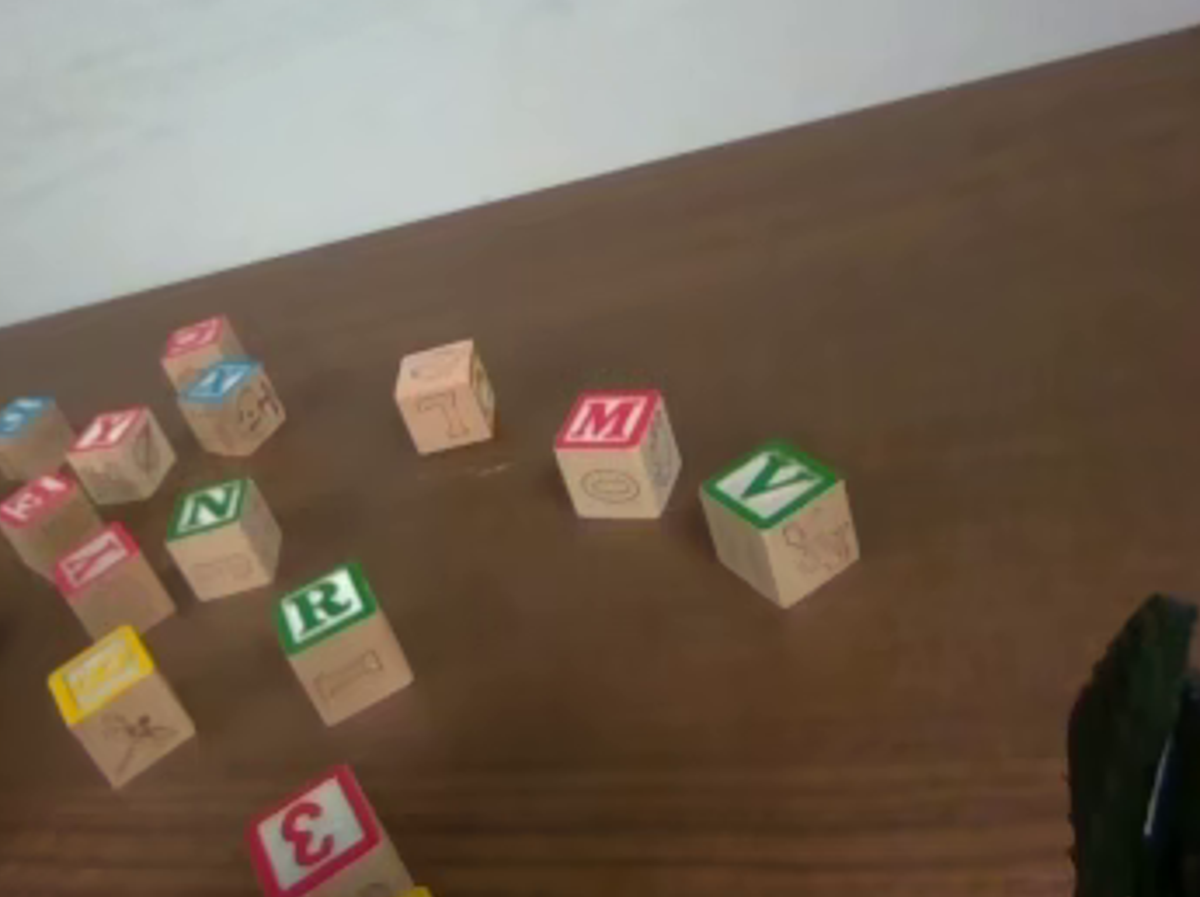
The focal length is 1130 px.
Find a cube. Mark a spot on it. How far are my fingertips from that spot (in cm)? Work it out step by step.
Where the fingertips would meet: pixel (433, 738), depth ≈ 9.5 cm
Cube: pixel (620, 460), depth ≈ 36.4 cm
Ahead = object depth − fingertip depth = 36.4 − 9.5 = 26.9 cm
Right of the fingertips ≈ 6.0 cm
Down from the fingertips ≈ 0.9 cm
Total distance = √(ahead² + right² + down²) = √(26.9² + 6.0² + 0.9²) = 27.6 cm
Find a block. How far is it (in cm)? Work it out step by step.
Location: (773, 502)
Edges: (741, 459), (824, 583)
Span in the image = √((824 − 741)² + (583 − 459)²) = 149 px
Actual span ≈ 4.2 cm
Depth = focal length × actual span ÷ span in the image = 1130 × 4.2 ÷ 149 = 31.9 cm
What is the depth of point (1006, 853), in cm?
24.2
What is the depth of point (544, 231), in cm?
58.8
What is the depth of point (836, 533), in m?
0.318
